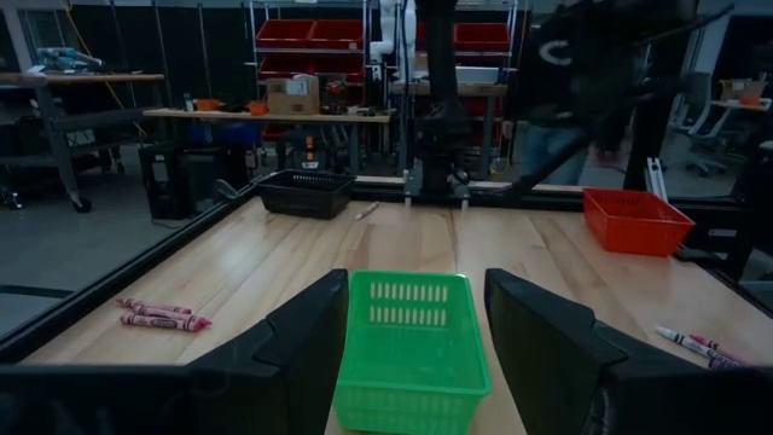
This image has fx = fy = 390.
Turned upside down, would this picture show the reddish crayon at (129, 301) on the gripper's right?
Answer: Yes.
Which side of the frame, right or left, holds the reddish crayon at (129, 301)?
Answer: Left.
